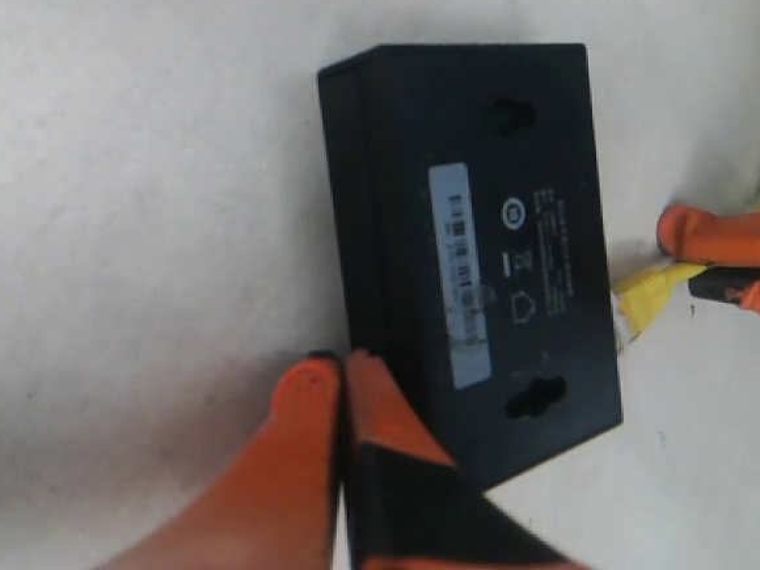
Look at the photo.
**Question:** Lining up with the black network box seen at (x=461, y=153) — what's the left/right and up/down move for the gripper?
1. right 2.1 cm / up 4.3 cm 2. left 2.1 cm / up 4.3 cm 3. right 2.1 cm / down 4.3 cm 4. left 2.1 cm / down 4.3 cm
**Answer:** 1

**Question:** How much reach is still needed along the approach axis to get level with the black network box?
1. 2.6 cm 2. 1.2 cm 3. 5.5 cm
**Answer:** 2

